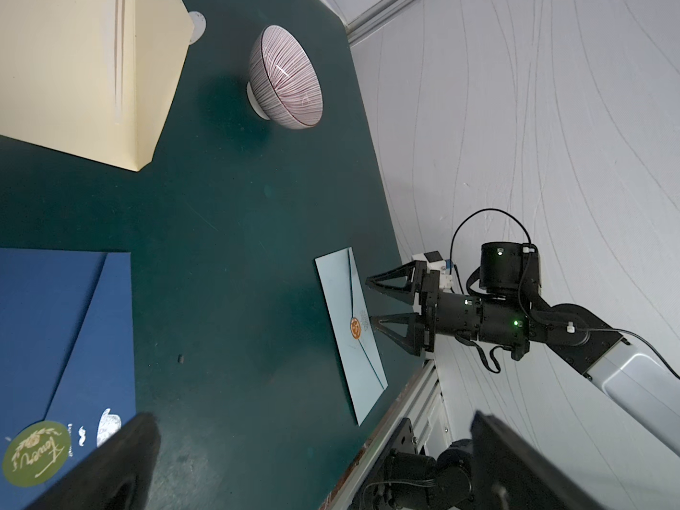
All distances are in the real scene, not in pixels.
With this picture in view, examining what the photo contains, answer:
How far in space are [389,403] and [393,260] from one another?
0.254m

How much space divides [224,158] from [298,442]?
29.5 cm

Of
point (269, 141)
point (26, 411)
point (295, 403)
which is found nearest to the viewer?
point (26, 411)

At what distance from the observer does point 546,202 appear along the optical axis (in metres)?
0.616

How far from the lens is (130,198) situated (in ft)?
0.792

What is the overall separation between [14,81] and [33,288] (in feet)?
0.415

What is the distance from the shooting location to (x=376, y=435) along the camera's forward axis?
0.482 m

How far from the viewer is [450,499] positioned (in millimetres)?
413

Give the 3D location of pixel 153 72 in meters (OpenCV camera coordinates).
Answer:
(-0.156, -0.143, 0.257)

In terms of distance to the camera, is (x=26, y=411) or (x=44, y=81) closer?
(x=26, y=411)

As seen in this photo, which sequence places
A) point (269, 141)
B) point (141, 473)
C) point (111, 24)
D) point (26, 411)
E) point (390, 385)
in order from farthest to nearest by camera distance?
point (390, 385) > point (269, 141) > point (111, 24) > point (26, 411) > point (141, 473)

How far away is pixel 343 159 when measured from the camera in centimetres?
57.0

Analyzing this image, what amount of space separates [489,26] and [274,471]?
0.767 metres

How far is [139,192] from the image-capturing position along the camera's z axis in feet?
0.818

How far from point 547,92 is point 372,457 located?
25.27 inches

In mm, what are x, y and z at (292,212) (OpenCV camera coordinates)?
(-63, -53, 416)

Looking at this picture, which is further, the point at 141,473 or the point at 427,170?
the point at 427,170

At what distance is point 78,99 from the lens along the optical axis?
0.727ft

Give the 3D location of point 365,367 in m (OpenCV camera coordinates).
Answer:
(0.037, 0.158, 0.491)

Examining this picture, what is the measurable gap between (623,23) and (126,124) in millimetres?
734

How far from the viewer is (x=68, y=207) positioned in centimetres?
20.5

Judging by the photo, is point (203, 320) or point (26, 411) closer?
point (26, 411)

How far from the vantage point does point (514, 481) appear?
84 millimetres
